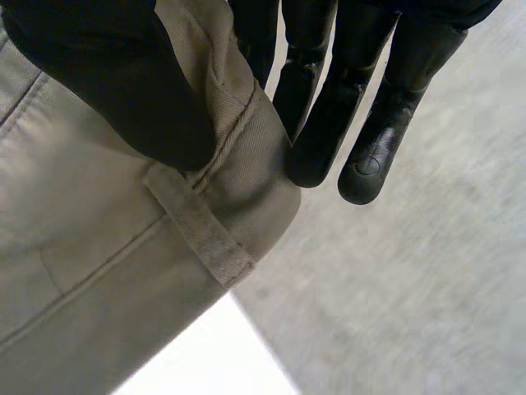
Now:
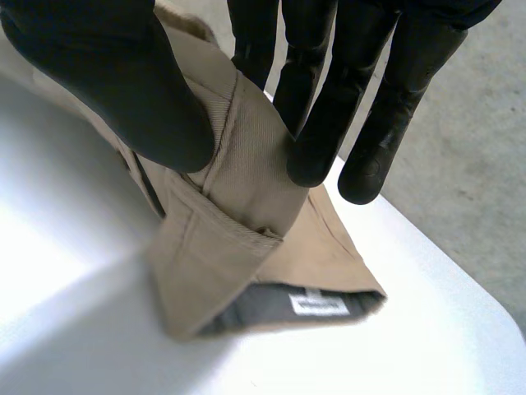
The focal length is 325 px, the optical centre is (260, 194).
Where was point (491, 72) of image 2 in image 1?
[354, 265]
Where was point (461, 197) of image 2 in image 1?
[328, 362]
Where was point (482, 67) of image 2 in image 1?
[348, 260]
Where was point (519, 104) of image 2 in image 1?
[372, 295]
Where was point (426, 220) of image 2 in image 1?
[300, 377]
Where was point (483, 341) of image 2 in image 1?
out of view
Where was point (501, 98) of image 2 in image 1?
[360, 287]
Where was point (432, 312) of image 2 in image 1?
out of view
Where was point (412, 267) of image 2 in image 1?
out of view
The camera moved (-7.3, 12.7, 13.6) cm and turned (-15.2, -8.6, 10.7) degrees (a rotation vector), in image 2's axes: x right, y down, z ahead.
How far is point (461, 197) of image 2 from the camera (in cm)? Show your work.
In image 1: (328, 362)
Lens distortion: small
With the camera's turn undone = (328, 362) rotated by (15.2, 8.6, -10.7) degrees = (394, 251)
Shift in x = 394 − 461 = -67 px
Pixels from centre = 394 − 260 = 134 px
Depth = (focal length × move right − pixels from centre × move ahead) ÷ shift = (325 × (-7.3) − 134 × 13.6) ÷ (-67) = (-2372.5 − 1822.4) ÷ (-67) = -4194.9 ÷ (-67) = 62.6 cm
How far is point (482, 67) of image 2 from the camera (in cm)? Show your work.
In image 1: (348, 260)
Lens distortion: small
With the camera's turn undone = (348, 260) rotated by (15.2, 8.6, -10.7) degrees = (405, 152)
Shift in y = 152 − 67 = 85 px
Pixels from centre = 152 − 194 = -42 px
Depth = (focal length × move down − pixels from centre × move ahead) ÷ shift = (325 × 12.7 − (-42) × 13.6) ÷ 85 = (4127.5 − (-571.2)) ÷ 85 = 4698.7 ÷ 85 = 55.3 cm
